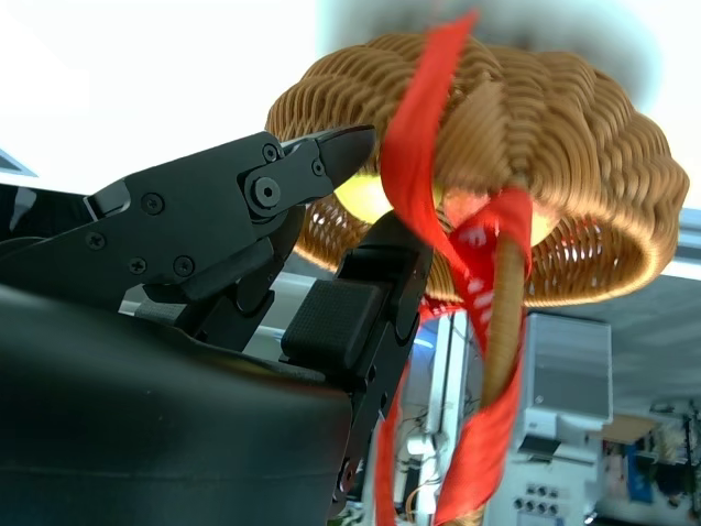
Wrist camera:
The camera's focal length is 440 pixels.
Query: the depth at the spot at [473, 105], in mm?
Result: approximately 140 mm
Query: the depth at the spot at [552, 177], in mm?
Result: approximately 138 mm
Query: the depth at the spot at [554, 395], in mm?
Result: approximately 2691 mm
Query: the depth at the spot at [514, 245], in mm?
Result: approximately 143 mm
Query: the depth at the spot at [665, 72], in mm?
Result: approximately 190 mm
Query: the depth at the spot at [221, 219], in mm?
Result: approximately 89 mm
